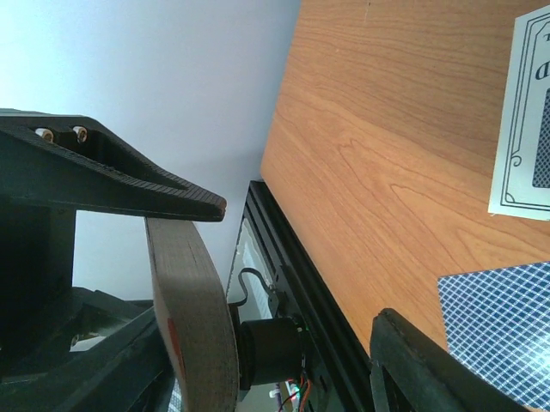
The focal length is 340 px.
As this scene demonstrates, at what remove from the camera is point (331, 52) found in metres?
0.342

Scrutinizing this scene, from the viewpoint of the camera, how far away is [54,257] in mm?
151

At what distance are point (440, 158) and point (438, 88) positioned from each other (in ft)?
0.147

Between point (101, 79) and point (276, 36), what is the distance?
24.6 centimetres

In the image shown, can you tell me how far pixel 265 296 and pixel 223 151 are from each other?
0.782 feet

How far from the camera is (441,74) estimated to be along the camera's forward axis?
210 millimetres

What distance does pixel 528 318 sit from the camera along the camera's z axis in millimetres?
155

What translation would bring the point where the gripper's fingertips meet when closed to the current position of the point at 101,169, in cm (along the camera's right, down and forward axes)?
(-5.6, -4.5, 1.1)

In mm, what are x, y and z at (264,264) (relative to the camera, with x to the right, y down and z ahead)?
(-16, 87, 494)

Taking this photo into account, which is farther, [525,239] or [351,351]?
[351,351]

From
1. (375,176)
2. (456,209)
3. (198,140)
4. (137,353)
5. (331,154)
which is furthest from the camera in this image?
(198,140)

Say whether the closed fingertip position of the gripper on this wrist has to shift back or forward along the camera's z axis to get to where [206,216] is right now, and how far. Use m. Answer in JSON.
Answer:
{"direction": "forward", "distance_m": 0.023}

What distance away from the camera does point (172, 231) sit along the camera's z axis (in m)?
0.105

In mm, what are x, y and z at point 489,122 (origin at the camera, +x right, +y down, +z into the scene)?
(114, -45, 178)

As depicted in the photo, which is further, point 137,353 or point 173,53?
point 173,53

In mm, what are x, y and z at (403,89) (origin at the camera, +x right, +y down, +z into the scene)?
(92, -83, 241)

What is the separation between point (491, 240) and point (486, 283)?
0.023 m

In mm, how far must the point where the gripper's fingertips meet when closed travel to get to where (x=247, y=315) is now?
471

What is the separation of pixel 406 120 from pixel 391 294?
0.124 m

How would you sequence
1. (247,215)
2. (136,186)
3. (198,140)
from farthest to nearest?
(247,215), (198,140), (136,186)

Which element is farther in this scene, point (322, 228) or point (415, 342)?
point (322, 228)

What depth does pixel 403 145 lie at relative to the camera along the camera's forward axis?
0.238 m

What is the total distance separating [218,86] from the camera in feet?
1.611

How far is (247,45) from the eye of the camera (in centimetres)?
47.3

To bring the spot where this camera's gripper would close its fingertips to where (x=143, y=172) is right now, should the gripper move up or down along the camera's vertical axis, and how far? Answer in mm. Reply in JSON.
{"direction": "up", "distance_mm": 47}

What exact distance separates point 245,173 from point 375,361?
0.507m

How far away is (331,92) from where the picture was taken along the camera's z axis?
337mm
